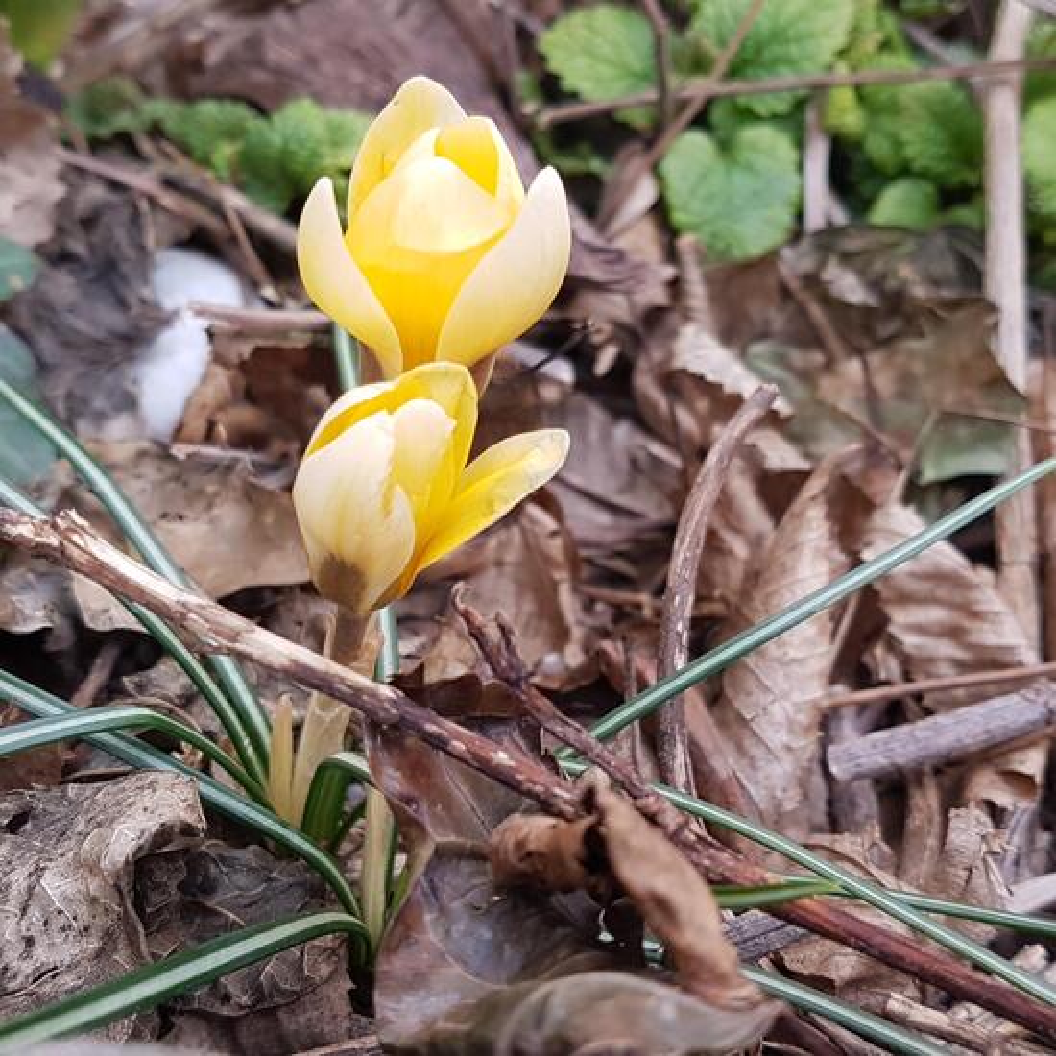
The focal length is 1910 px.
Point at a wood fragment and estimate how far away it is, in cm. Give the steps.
Pixel: (684, 613)
Endpoints: (684, 790), (761, 386)
Span in pixels = sqrt((761 - 684)^2 + (790 - 386)^2) = 411 px
Physical span: about 6.2 cm
Depth = focal length * physical span / span in pixels = 1910 * 6.2 / 411 = 28.8 cm
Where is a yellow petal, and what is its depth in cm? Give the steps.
Pixel: (423, 246)
Endpoints: (404, 365), (442, 158)
Span in pixels = sqrt((442 - 404)^2 + (365 - 158)^2) = 210 px
Physical span: about 2.5 cm
Depth = focal length * physical span / span in pixels = 1910 * 2.5 / 210 = 22.7 cm
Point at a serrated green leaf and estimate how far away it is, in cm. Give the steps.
Pixel: (734, 191)
Endpoints: (661, 177), (797, 200)
Span in pixels = sqrt((797 - 661)^2 + (200 - 177)^2) = 138 px
Physical span: about 2.9 cm
Depth = focal length * physical span / span in pixels = 1910 * 2.9 / 138 = 40.1 cm
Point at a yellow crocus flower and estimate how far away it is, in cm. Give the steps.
Pixel: (432, 239)
Endpoints: (413, 365), (452, 96)
Span in pixels = sqrt((452 - 413)^2 + (365 - 96)^2) = 272 px
Physical span: about 3.3 cm
Depth = focal length * physical span / span in pixels = 1910 * 3.3 / 272 = 23.2 cm
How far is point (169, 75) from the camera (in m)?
0.426
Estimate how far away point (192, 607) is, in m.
0.230
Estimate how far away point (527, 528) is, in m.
0.346
